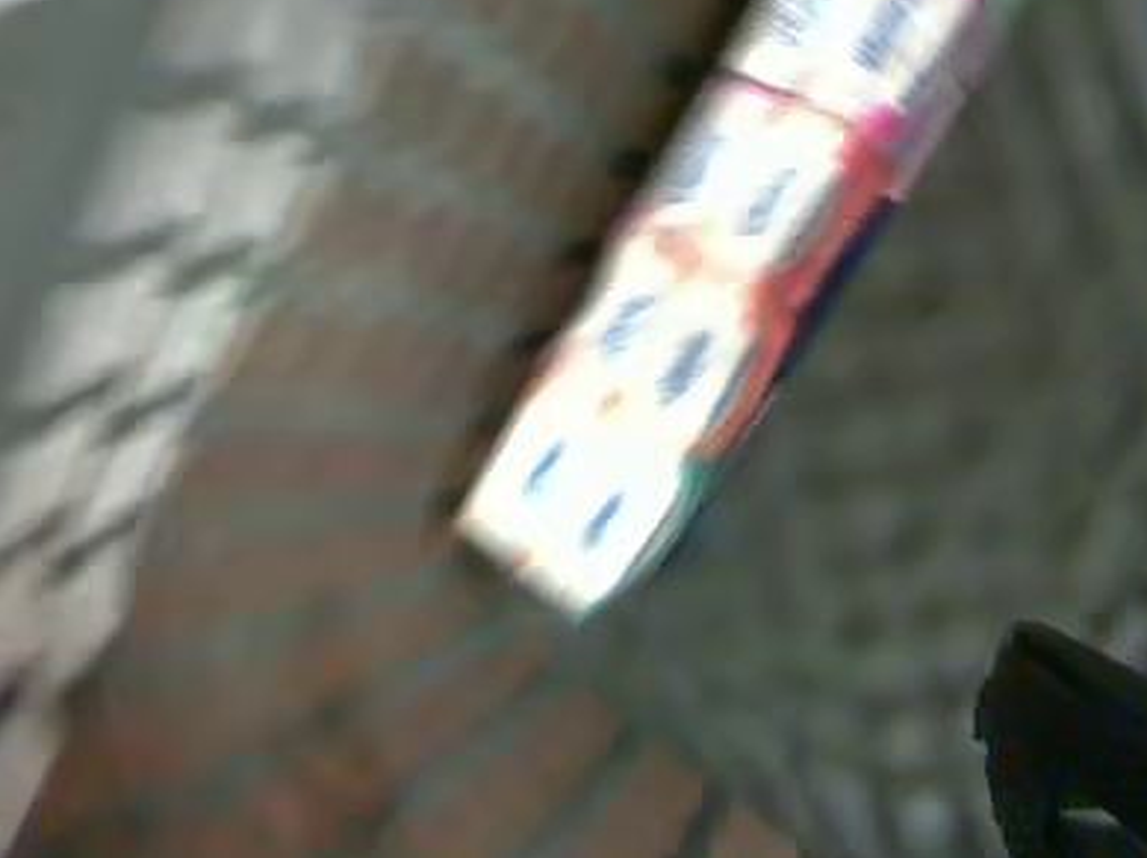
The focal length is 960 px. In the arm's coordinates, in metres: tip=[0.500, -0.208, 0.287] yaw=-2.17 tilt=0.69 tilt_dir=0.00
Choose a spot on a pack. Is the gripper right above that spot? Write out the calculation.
Pack: pixel (750, 228)
Where the gripper would land: (836, 512)
Offset right in the picture ≈ -0.013 m
Offset up in the picture ≈ 0.087 m
Picture right, in the arm's axes = (cos(yaw), sin(yaw)) = (cos(-2.17), sin(-2.17)) = (-0.564, -0.826)
Picture up, in the arm's axes = (-sin(yaw), cos(yaw)) = (0.826, -0.564)
Move = offset right * picture right + offset up * picture up = -0.013 * (-0.564, -0.826) + 0.087 * (0.826, -0.564) = (0.079, -0.038) m
Goal = tip + move = (0.500, -0.208) + (0.079, -0.038) = (0.579, -0.246) m
Distance to move = sqrt(0.079^2 + (-0.038)^2) = 0.088 m
Lined up (within 0.02 m)? 0.088 >= 0.02, so no
